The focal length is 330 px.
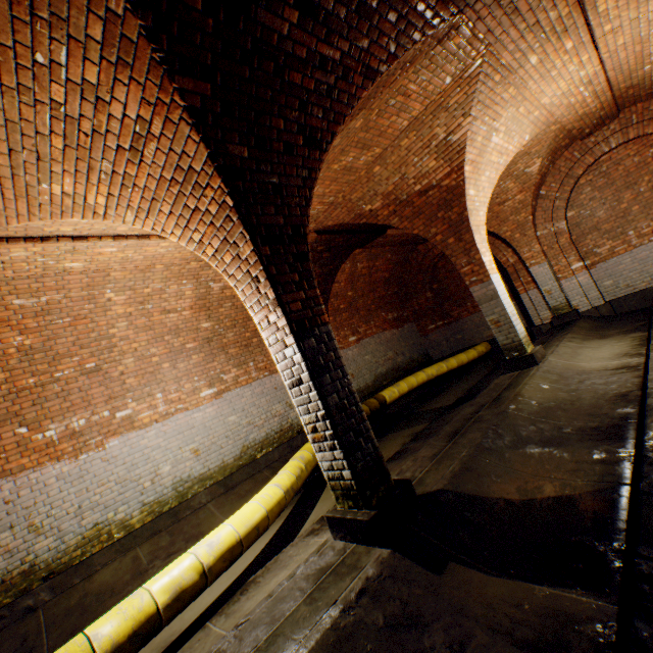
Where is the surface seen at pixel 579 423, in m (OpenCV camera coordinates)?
(3.02, 1.16, 3.90)

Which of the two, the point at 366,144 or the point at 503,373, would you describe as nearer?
the point at 366,144

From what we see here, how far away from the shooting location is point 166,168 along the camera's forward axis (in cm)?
282

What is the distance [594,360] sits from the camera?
231 inches

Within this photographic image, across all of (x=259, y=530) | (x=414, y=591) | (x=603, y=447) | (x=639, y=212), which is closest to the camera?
(x=414, y=591)

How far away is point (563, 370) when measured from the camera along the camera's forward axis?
5629mm

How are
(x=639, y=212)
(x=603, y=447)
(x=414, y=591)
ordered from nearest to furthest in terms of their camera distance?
(x=414, y=591) → (x=603, y=447) → (x=639, y=212)

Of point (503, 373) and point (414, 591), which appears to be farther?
point (503, 373)

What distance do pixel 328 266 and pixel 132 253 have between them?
5.39m

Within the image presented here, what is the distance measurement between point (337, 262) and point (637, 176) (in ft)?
26.0

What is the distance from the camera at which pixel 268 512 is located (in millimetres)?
4289

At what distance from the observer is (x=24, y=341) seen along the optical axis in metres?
5.16

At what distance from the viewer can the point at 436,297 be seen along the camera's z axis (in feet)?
42.9

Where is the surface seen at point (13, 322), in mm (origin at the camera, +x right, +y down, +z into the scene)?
(-4737, -54, 4945)

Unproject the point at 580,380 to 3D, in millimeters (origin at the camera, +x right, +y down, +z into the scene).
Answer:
(4022, 850, 5180)

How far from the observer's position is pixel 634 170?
8.30 metres

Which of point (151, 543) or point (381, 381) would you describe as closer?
point (151, 543)

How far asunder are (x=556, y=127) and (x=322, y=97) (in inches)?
274

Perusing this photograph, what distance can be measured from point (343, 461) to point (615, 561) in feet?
6.20

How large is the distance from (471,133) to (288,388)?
509 centimetres

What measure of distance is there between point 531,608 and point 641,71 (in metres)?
9.01

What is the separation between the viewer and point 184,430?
6.71 metres

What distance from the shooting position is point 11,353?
5.09m
